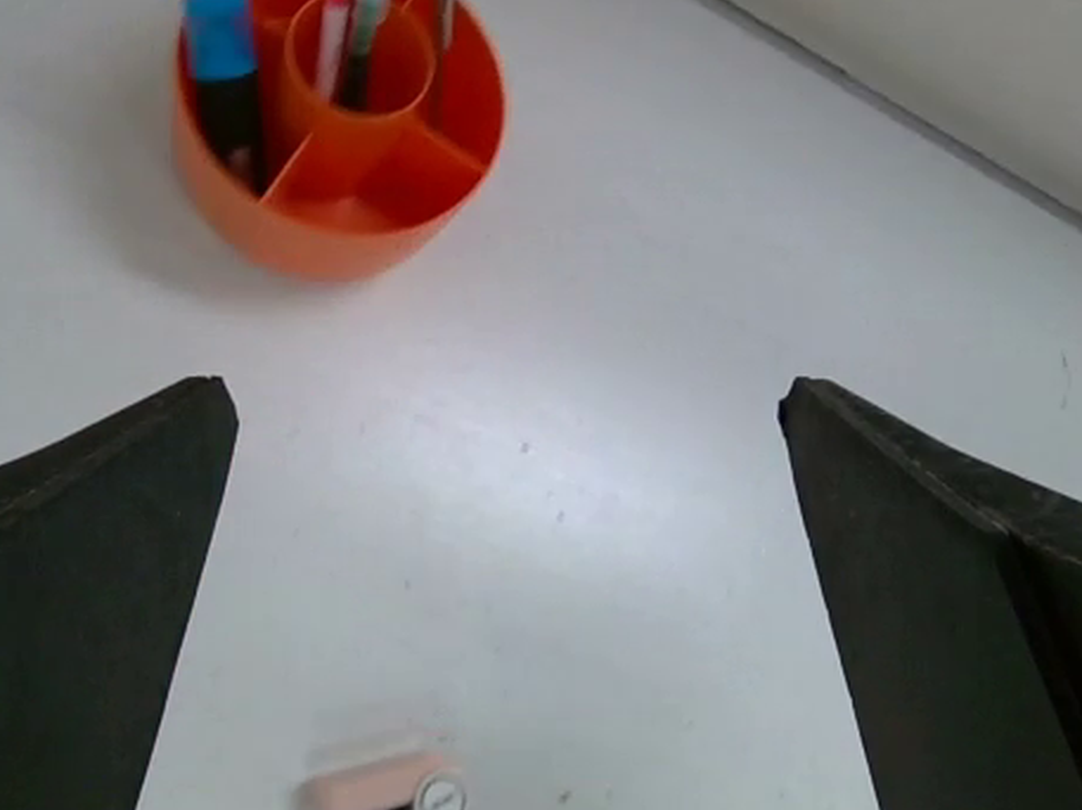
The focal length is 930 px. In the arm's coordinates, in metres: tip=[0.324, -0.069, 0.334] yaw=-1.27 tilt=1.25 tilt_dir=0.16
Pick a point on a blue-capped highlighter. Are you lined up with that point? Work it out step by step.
Blue-capped highlighter: pixel (219, 34)
Where the gripper would land if it went straight down: (259, 538)
Gap right in the picture ≈ -0.047 m
Gap up in the picture ≈ 0.189 m
Picture right, in the arm's axes = (cos(yaw), sin(yaw)) = (cos(-1.27), sin(-1.27)) = (0.296, -0.955)
Picture up, in the arm's axes = (-sin(yaw), cos(yaw)) = (0.955, 0.296)
Move = gap right × picture right + gap up × picture up = -0.047 × (0.296, -0.955) + 0.189 × (0.955, 0.296) = (0.167, 0.101) m
New position = tip + move = (0.324, -0.069) + (0.167, 0.101) = (0.491, 0.032) m
Distance to move = √(0.167² + 0.101²) = 0.195 m
Lined up (within 0.02 m)? 0.195 ≥ 0.02, so no
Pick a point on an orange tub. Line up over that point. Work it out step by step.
Orange tub: pixel (339, 164)
Where the gripper would land if it went straight down: (259, 538)
Gap right in the picture ≈ 0.012 m
Gap up in the picture ≈ 0.162 m
Picture right, in the arm's axes = (cos(yaw), sin(yaw)) = (cos(-1.27), sin(-1.27)) = (0.296, -0.955)
Picture up, in the arm's axes = (-sin(yaw), cos(yaw)) = (0.955, 0.296)
Move = gap right × picture right + gap up × picture up = 0.012 × (0.296, -0.955) + 0.162 × (0.955, 0.296) = (0.158, 0.036) m
New position = tip + move = (0.324, -0.069) + (0.158, 0.036) = (0.482, -0.033) m
Distance to move = √(0.158² + 0.036²) = 0.162 m
Lined up to begin with (within 0.02 m)? 0.162 ≥ 0.02, so no
